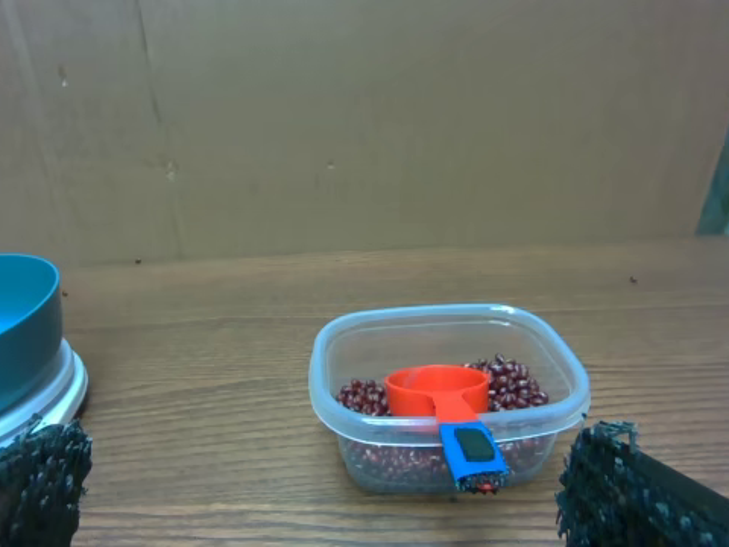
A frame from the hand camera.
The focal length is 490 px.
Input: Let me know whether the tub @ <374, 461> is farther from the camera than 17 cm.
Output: Yep.
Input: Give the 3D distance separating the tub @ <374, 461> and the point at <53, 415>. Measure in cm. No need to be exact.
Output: 23 cm.
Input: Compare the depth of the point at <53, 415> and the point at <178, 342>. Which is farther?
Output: The point at <178, 342>.
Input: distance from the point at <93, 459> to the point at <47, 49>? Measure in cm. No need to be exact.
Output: 44 cm.
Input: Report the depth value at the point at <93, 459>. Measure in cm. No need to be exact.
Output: 32 cm.
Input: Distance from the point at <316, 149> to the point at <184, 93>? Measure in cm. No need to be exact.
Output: 16 cm.
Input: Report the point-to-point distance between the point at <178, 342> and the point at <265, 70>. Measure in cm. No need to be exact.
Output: 30 cm.
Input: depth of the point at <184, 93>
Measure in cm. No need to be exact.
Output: 54 cm.
